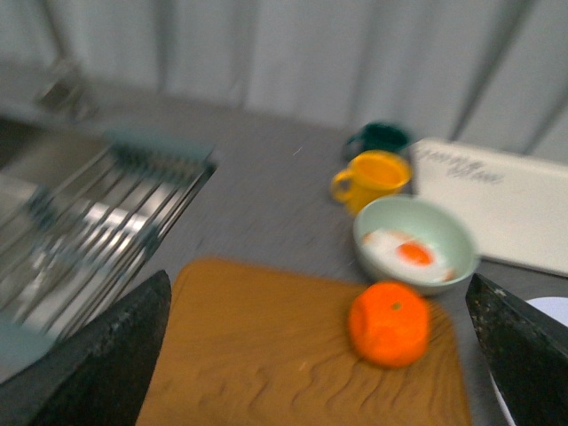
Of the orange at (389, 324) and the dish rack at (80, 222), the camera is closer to the orange.
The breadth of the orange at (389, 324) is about 0.072 meters.
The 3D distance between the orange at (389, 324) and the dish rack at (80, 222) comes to 0.446 meters.
